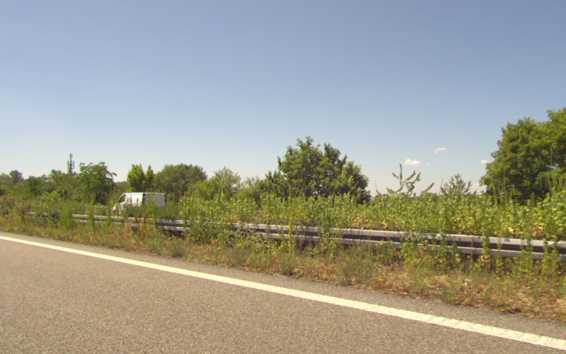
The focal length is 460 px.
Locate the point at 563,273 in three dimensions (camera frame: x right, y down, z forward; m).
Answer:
(3.85, 1.29, 6.01)

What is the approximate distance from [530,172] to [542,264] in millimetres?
24692

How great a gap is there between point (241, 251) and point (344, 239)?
10.0 feet

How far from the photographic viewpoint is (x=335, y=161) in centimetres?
4607

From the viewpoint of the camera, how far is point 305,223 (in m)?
9.84

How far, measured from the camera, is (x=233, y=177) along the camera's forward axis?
53.3 metres

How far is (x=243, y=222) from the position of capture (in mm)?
11049

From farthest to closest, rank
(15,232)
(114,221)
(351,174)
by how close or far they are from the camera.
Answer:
(351,174) → (15,232) → (114,221)

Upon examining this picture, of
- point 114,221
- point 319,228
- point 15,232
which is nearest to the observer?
point 319,228

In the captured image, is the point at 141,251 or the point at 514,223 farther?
the point at 141,251

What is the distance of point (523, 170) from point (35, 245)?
89.0 ft

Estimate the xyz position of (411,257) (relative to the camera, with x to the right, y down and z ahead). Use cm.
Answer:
(242, 147, 844)

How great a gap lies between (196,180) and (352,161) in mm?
21852

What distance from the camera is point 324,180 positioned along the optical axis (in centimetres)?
4219

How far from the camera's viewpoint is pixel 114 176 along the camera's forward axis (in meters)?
77.8

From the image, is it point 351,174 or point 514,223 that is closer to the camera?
point 514,223

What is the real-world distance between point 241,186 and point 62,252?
41.5 meters

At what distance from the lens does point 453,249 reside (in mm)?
7479

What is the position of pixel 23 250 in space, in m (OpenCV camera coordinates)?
(-6.93, 1.92, 12.69)

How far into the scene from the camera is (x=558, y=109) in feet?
96.9

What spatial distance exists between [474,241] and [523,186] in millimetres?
24665

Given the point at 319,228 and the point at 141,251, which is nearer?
the point at 319,228

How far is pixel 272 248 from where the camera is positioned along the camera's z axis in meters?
9.43
